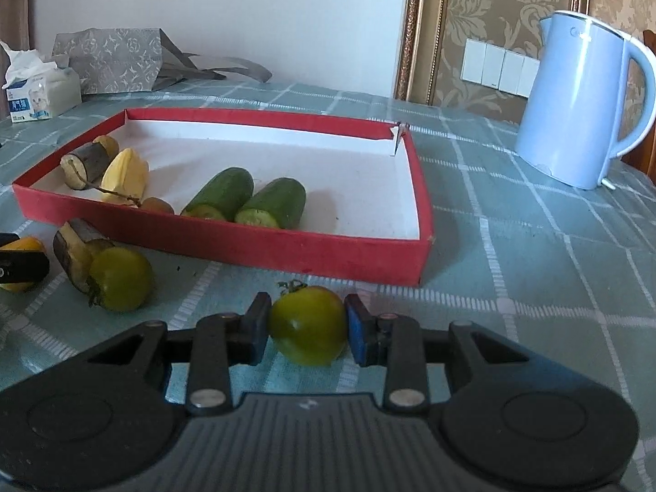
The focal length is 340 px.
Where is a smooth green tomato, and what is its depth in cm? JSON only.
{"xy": [308, 324], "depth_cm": 12.0}
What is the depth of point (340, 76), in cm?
74.2
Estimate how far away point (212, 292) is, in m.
0.180
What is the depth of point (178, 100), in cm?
49.6
